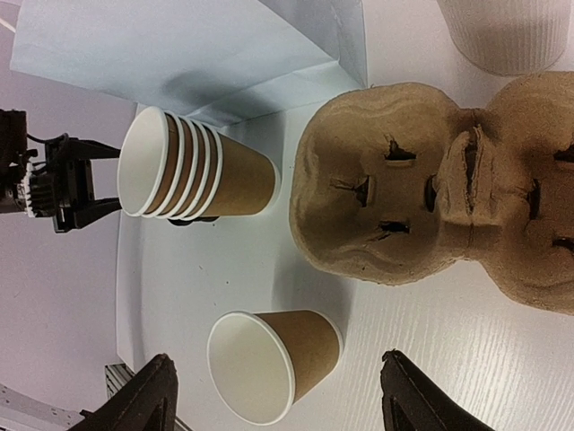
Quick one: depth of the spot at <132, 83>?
25 centimeters
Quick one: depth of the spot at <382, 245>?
16 centimeters
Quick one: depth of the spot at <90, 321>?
55 centimeters
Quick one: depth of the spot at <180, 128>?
21 centimeters
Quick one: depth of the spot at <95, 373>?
56 centimeters
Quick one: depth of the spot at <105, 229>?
58 centimeters
